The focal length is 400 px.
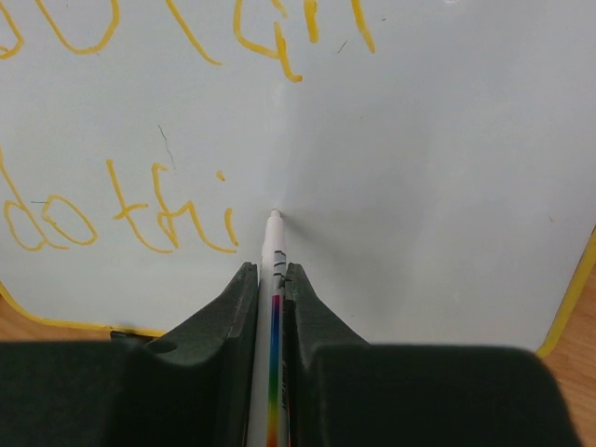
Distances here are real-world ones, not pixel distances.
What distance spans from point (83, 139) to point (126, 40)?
5.7 cm

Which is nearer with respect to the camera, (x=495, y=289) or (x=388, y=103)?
(x=388, y=103)

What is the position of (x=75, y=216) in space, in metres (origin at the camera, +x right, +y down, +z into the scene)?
(-0.122, -0.004, 0.217)

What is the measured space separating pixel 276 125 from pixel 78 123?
93 millimetres

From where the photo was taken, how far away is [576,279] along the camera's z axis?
0.188 meters

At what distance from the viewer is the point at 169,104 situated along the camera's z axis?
167 millimetres

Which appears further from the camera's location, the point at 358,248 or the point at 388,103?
the point at 358,248

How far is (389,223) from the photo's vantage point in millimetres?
184

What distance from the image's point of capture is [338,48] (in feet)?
0.467

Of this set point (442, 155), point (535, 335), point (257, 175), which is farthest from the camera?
point (535, 335)

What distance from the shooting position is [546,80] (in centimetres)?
13.8

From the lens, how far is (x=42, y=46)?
0.527 ft

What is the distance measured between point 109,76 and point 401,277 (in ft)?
0.536

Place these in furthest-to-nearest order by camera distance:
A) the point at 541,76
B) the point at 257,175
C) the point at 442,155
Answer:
the point at 257,175, the point at 442,155, the point at 541,76

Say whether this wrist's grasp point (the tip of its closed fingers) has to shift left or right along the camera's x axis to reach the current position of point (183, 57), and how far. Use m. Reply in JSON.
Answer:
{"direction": "left", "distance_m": 0.036}

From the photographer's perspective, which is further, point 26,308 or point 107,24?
point 26,308

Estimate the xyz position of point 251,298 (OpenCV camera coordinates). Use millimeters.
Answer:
(-13, 20, 109)

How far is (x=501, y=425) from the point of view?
0.101 feet

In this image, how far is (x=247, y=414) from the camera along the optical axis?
10.2 centimetres

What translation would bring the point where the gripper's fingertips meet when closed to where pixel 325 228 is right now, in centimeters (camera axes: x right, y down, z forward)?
(2.2, -1.6, 4.4)

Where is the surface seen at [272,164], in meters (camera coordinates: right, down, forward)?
(-0.011, -0.026, 0.176)

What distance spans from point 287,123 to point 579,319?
0.226m

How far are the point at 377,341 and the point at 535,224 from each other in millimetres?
109

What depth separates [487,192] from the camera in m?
0.167

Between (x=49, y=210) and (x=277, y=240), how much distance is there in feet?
0.461

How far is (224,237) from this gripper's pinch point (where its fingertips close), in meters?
0.066

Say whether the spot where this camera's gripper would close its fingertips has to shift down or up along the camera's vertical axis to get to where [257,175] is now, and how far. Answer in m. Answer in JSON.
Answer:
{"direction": "up", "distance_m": 0.040}
